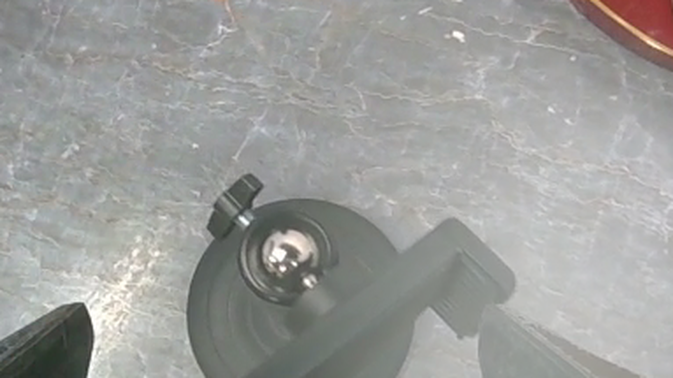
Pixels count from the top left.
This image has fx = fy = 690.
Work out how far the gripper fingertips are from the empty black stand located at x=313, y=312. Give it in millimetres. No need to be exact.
roughly 15 mm
